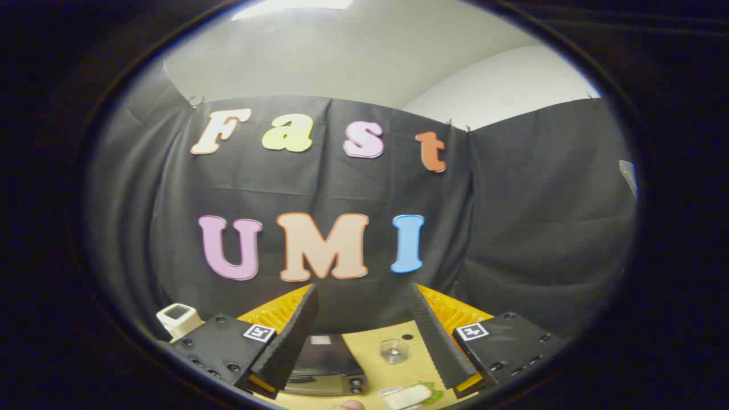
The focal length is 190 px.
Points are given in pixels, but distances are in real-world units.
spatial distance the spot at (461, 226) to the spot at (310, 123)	103.5 centimeters
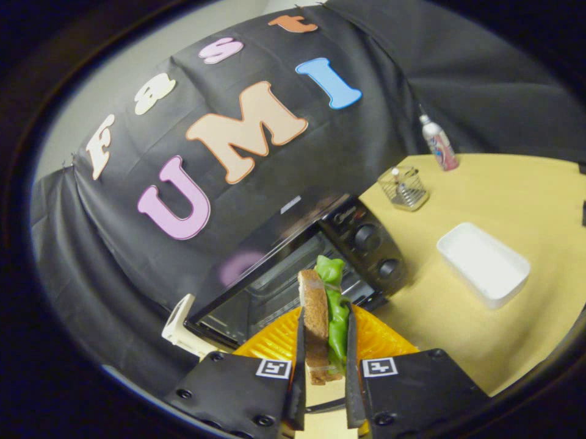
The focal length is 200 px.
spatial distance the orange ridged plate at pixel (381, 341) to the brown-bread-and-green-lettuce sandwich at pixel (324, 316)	3.9 centimeters
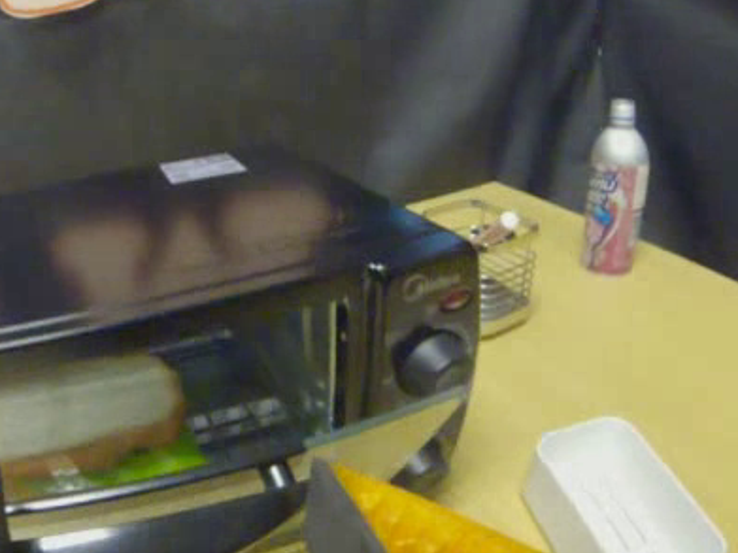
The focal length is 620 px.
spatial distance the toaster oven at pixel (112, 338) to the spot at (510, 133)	86.2 centimeters
